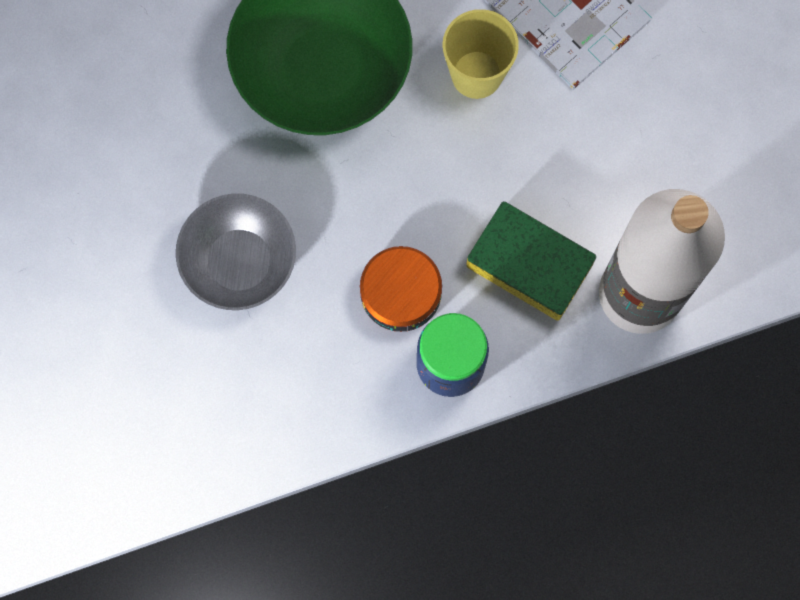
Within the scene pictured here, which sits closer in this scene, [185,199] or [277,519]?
[185,199]

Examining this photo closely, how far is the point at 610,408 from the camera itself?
2.323 m

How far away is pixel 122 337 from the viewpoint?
5.659ft

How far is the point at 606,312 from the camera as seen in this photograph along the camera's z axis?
172.3 cm

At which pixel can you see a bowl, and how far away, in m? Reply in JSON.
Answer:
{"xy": [319, 60], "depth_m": 1.787}

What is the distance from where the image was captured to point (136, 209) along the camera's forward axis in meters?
1.755

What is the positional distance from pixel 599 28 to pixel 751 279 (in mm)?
316

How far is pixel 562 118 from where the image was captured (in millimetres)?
1777

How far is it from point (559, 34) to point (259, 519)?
0.857 metres

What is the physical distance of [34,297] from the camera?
1734mm

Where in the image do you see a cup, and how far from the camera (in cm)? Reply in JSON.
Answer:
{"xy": [479, 51], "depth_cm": 178.8}

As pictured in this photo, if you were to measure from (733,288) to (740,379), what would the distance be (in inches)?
24.52

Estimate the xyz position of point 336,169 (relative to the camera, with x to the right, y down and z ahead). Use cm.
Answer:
(-6.8, -13.9, 176.5)

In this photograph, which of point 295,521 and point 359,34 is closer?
point 359,34

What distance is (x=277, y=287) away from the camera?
170.5cm

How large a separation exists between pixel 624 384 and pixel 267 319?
29.92 inches

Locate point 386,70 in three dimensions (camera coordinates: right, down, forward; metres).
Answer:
(-0.014, -0.245, 1.768)

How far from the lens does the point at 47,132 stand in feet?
5.821

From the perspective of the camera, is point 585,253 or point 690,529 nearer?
point 585,253
